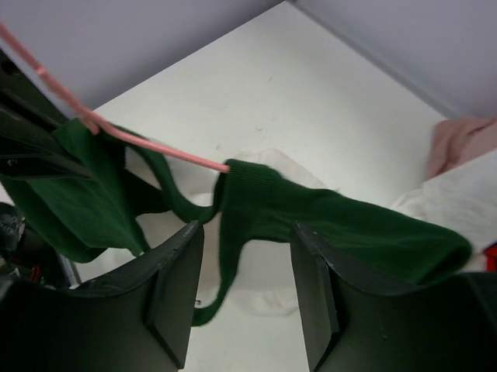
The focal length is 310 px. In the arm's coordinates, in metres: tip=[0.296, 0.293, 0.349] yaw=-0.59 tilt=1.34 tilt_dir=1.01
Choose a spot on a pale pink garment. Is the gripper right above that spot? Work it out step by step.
Pale pink garment: pixel (470, 145)
Where the gripper would land: (274, 307)
Offset right in the image ~ 0.258 m
Offset up in the image ~ 0.172 m
Image right, in the arm's axes = (cos(yaw), sin(yaw)) = (cos(-0.59), sin(-0.59)) = (0.831, -0.556)
Image up, in the arm's axes = (-sin(yaw), cos(yaw)) = (0.556, 0.831)
Move = offset right * image right + offset up * image up = 0.258 * (0.831, -0.556) + 0.172 * (0.556, 0.831) = (0.310, -0.001) m
New position = tip + move = (0.296, 0.293) + (0.310, -0.001) = (0.606, 0.292) m
Length of the move = sqrt(0.310**2 + (-0.001)**2) = 0.310 m
Lined up (within 0.02 m)? 0.310 >= 0.02, so no
